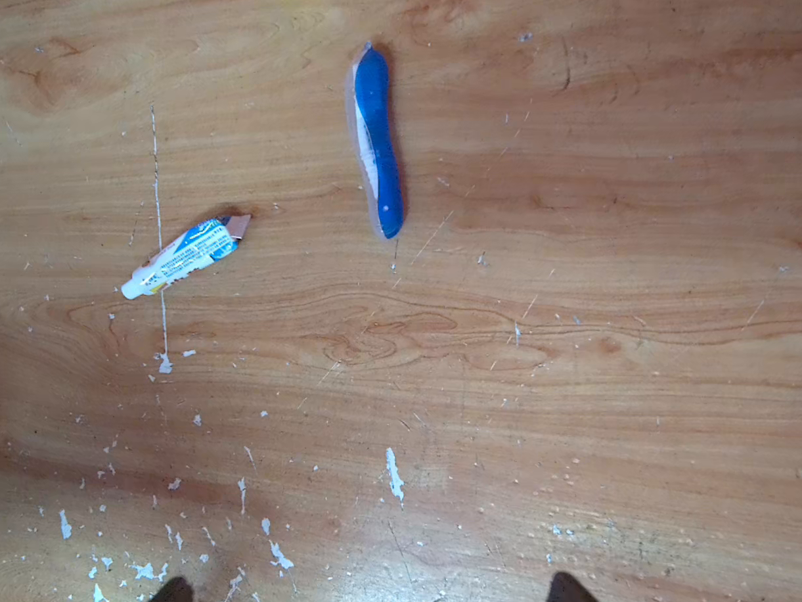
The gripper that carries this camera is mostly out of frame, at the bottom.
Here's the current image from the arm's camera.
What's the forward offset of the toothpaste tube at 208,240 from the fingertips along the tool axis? About 0.216 metres, forward only.
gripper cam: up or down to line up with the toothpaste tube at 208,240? Up, in the image.
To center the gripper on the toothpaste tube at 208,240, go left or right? Should be left.
